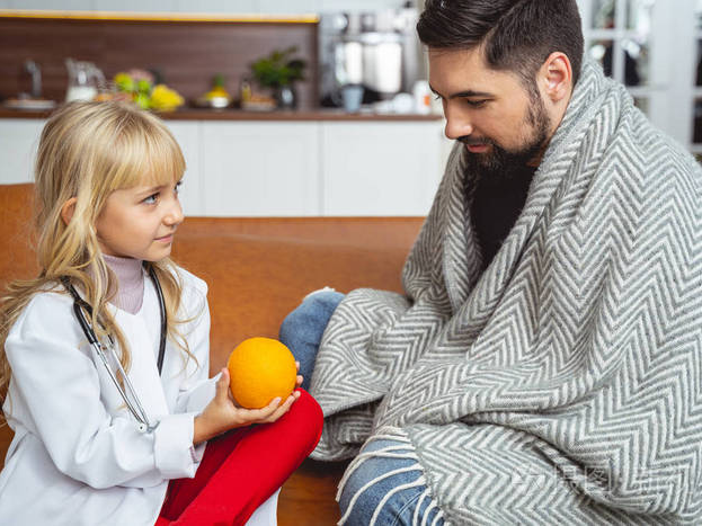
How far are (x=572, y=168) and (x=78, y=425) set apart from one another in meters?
0.85

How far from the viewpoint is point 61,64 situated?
16.6ft

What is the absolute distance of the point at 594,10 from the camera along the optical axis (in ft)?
17.2

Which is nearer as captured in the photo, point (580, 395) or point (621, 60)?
point (580, 395)

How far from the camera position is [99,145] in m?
1.07

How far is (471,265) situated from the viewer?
1.53m

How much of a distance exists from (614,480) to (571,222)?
0.40 m

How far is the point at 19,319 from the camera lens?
1038 mm

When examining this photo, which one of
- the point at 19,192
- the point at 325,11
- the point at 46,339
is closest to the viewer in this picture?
the point at 46,339

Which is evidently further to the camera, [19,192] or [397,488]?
[19,192]

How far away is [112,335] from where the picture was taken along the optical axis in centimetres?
108

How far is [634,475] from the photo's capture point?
106 cm

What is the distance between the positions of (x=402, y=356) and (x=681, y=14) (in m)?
4.62

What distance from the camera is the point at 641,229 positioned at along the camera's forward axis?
116 centimetres

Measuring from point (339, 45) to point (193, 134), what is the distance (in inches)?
55.5

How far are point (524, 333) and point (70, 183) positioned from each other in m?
0.73

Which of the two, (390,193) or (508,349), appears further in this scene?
(390,193)

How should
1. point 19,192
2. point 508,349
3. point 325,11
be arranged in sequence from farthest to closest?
1. point 325,11
2. point 19,192
3. point 508,349

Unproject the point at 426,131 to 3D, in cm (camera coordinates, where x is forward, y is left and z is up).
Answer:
(381, -37, 64)

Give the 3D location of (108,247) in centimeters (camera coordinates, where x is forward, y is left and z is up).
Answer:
(113, 35, 2)

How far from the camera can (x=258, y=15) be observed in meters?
4.84

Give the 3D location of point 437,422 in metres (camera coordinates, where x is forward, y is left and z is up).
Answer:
(1.22, -0.14, -0.25)

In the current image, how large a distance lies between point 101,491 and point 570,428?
657 millimetres
